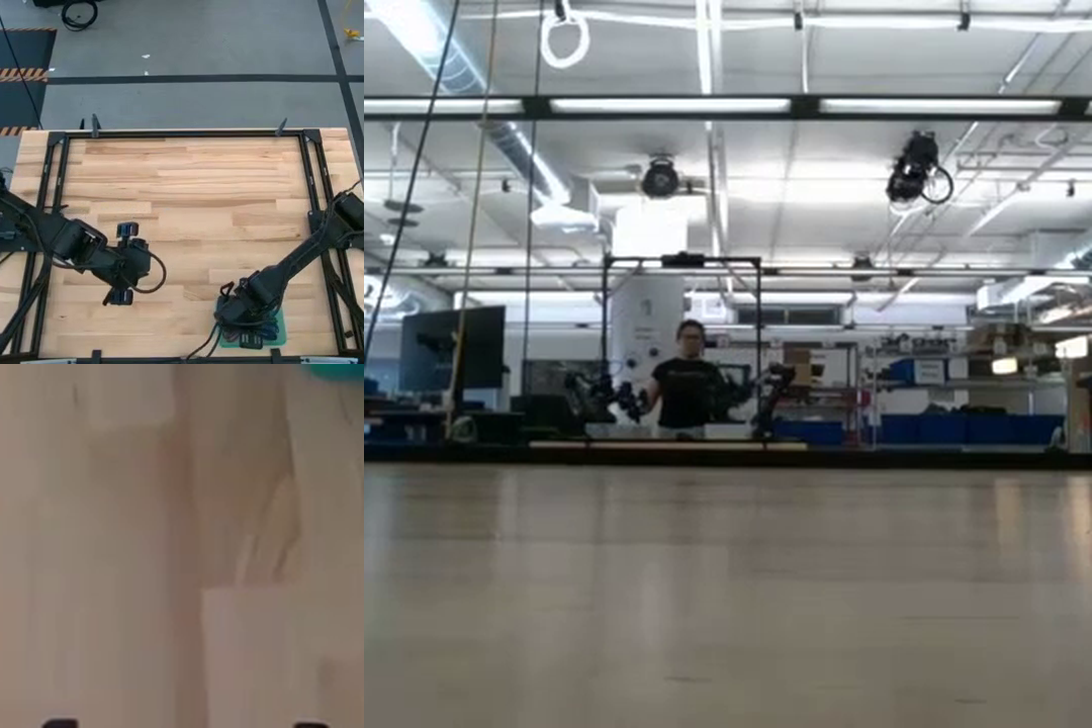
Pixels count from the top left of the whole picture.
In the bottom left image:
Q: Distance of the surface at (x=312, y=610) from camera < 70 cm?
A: yep
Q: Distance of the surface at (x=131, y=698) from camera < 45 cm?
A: yep
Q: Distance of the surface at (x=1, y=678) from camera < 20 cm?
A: nope
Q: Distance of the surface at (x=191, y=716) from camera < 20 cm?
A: nope
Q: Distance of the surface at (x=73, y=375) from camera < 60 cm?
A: yep
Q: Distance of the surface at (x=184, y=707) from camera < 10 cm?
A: nope
